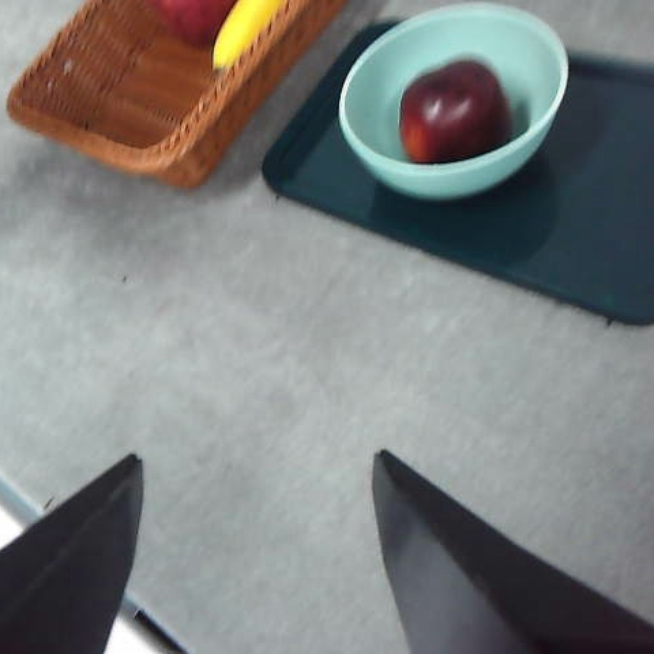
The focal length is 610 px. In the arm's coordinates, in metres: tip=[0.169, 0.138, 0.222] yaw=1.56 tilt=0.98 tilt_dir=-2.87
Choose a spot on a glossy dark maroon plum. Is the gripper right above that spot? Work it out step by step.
Glossy dark maroon plum: pixel (455, 112)
Spot straight below the gripper: (418, 606)
Error right in the picture ≈ 0.061 m
Error up in the picture ≈ 0.237 m
Picture right, in the arm's axes = (cos(yaw), sin(yaw)) = (cos(1.56), sin(1.56)) = (0.011, 1.000)
Picture up, in the arm's axes = (-sin(yaw), cos(yaw)) = (-1.000, 0.011)
Move = error right * picture right + error up * picture up = 0.061 * (0.011, 1.000) + 0.237 * (-1.000, 0.011) = (-0.236, 0.064) m
Target = tip + move = (0.169, 0.138) + (-0.236, 0.064) = (-0.067, 0.202) m
Distance to move = sqrt((-0.236)^2 + 0.064^2) = 0.245 m
Lined up (within 0.02 m)? 0.245 >= 0.02, so no
